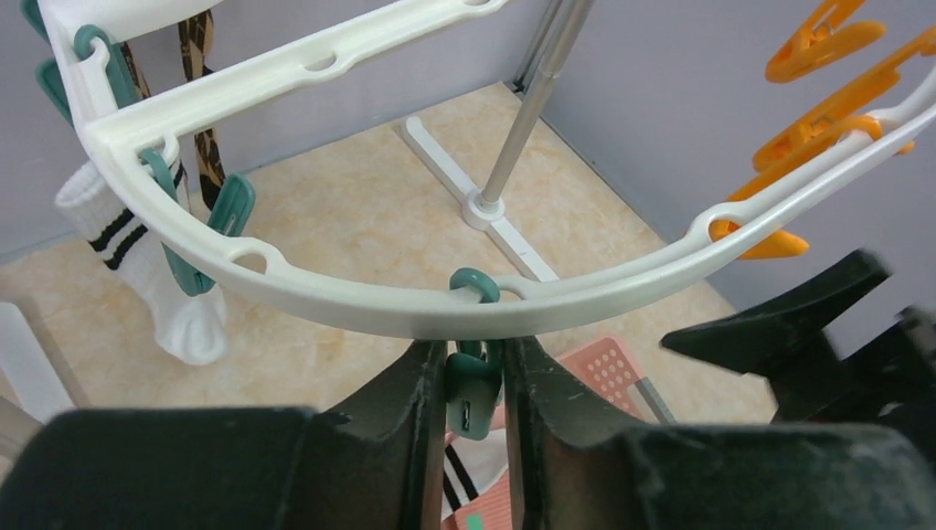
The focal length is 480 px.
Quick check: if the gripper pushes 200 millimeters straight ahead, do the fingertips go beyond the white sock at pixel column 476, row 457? yes
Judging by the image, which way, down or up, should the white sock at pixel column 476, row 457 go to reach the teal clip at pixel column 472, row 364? up
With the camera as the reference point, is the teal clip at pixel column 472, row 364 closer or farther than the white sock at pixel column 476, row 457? closer
